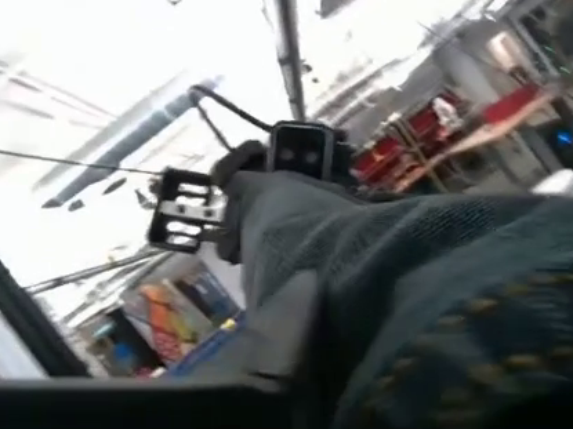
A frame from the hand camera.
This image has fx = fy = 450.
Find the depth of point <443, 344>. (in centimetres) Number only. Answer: 6.7
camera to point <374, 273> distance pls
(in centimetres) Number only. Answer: 9.2
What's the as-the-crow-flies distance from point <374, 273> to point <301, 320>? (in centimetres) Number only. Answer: 2.1
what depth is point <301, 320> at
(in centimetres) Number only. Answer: 8.0
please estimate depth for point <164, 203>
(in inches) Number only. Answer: 12.3
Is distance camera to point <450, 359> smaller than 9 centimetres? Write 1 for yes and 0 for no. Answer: 1
